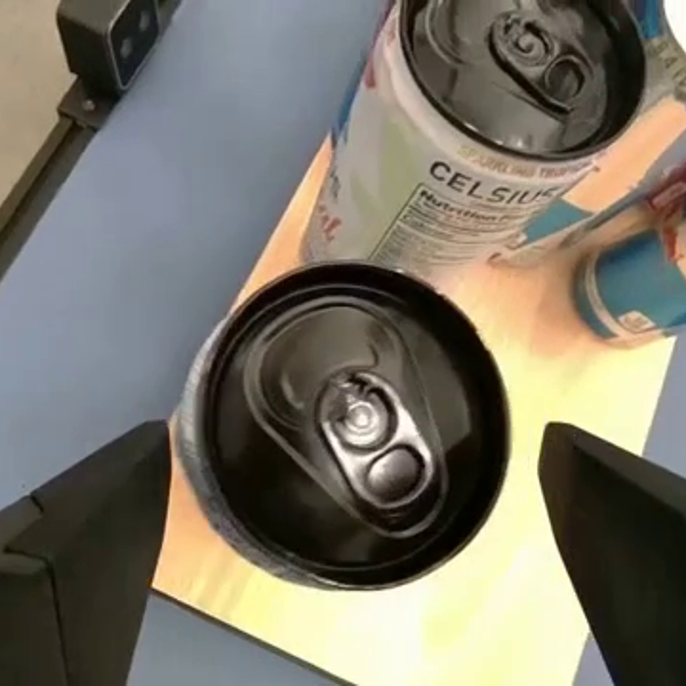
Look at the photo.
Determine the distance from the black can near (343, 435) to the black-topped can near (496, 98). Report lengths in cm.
7.5 centimeters

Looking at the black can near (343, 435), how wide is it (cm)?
5.5 centimeters

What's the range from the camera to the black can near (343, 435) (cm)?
10.5 centimeters

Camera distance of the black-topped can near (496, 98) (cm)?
12.4 centimeters

